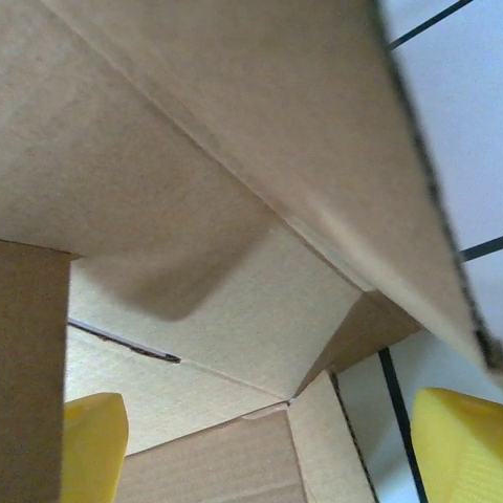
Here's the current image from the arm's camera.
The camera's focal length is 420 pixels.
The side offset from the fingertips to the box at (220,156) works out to 0.3 in to the left.
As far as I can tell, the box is 2.7 in from the camera.
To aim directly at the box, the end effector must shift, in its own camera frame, up.
